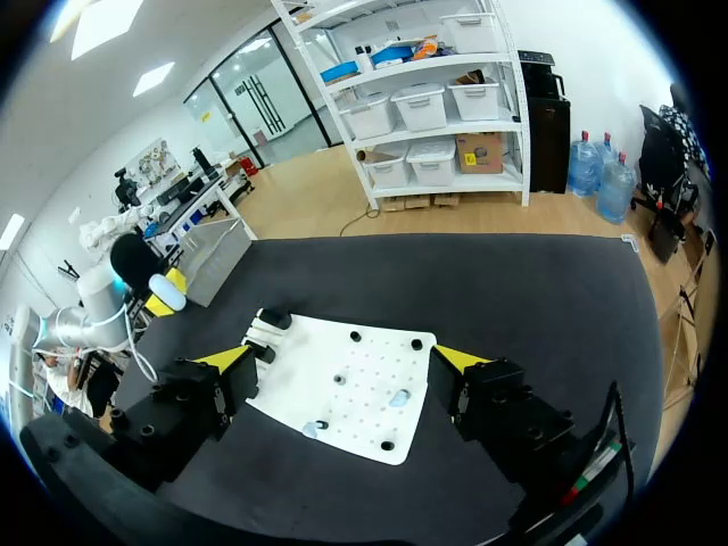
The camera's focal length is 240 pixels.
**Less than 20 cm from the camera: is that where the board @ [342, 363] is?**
No

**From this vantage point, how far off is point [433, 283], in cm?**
Roughly 32.1 cm

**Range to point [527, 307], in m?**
Roughly 0.236 m

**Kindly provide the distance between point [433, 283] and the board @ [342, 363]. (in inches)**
Roughly 6.4 in

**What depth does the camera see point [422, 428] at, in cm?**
Roughly 20.0 cm

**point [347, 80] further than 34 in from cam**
Yes

